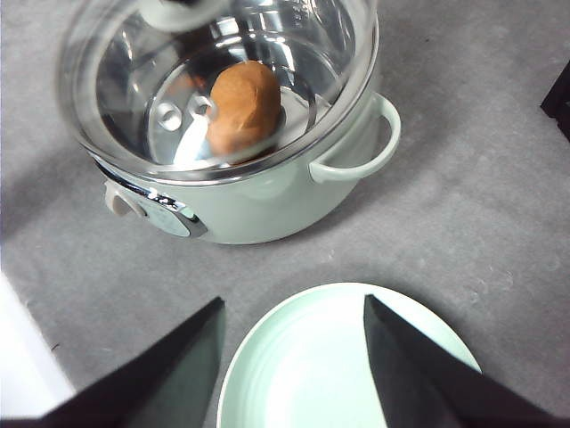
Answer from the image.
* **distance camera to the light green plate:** 33.0 cm
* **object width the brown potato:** 5.5 cm
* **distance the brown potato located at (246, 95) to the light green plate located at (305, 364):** 22.2 cm
